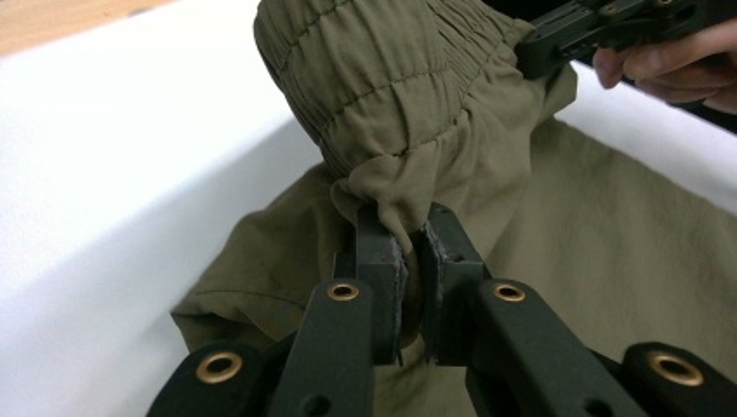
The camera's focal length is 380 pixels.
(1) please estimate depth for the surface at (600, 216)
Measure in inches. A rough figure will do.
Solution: 10 in.
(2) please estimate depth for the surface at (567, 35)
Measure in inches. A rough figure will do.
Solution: 8 in.
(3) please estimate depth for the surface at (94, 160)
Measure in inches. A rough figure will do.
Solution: 7 in.
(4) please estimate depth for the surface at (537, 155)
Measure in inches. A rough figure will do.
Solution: 10 in.
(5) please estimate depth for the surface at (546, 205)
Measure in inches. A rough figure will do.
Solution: 10 in.
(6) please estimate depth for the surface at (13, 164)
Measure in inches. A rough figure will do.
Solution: 7 in.
